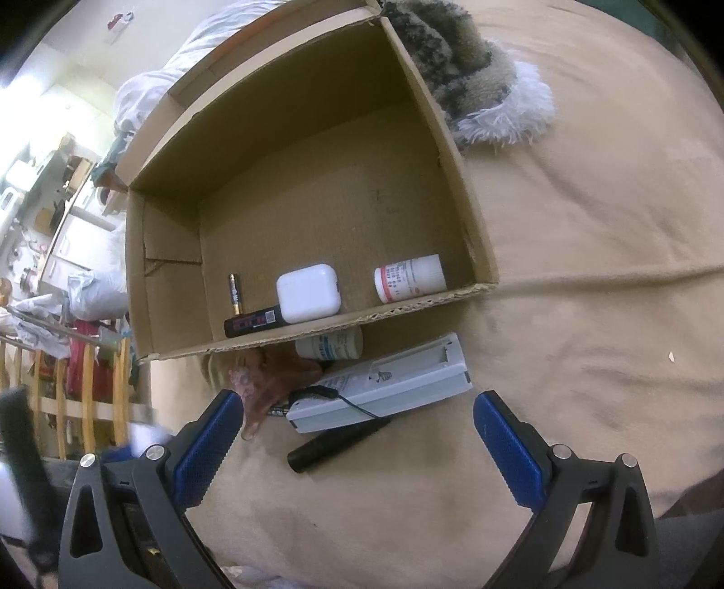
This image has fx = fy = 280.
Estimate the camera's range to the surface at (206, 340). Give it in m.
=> 0.276m
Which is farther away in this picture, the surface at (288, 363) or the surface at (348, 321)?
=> the surface at (288, 363)
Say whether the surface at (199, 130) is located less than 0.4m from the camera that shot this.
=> yes
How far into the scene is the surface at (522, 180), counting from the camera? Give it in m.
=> 0.184m
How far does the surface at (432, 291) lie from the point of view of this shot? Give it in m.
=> 0.183m
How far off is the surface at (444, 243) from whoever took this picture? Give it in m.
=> 0.194m
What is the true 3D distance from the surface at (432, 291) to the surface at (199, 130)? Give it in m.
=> 0.229m
